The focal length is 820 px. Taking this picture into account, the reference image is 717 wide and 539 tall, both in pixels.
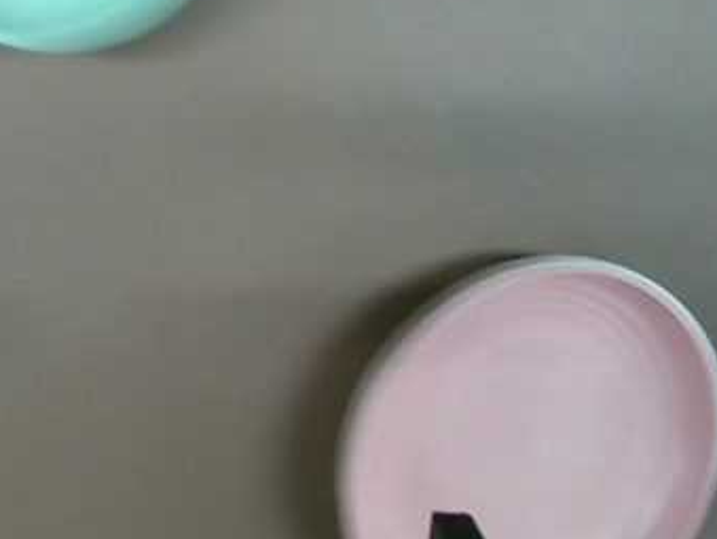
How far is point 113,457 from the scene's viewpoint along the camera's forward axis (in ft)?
1.238

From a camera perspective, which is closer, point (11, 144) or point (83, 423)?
point (11, 144)

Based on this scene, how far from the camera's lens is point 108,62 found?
0.335 meters

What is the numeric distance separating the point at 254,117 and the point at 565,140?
151 millimetres

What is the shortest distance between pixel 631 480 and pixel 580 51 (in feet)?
0.697

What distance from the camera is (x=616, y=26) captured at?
15.76 inches

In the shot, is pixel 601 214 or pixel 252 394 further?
pixel 601 214

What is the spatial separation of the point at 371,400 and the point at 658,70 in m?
0.209

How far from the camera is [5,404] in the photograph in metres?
0.356

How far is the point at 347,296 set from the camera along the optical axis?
392 mm

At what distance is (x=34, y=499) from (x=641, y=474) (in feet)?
0.975

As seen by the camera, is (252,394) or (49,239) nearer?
(49,239)

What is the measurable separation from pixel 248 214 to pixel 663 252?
0.212 metres

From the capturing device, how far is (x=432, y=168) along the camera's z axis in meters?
0.390

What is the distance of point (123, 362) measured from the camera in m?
0.368

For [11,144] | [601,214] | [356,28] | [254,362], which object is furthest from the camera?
[601,214]

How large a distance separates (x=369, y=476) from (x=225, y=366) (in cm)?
8.4

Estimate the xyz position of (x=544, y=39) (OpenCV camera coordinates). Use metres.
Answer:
(0.084, -0.107, 0.391)

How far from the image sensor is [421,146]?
1.265ft

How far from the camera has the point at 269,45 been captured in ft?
1.161

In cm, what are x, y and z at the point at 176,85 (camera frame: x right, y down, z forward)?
(-7.9, -8.0, 34.6)

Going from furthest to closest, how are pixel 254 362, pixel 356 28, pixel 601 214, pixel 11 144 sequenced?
pixel 601 214 > pixel 254 362 > pixel 356 28 > pixel 11 144

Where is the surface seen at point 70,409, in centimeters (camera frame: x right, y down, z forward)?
(-13.3, 6.5, 36.6)
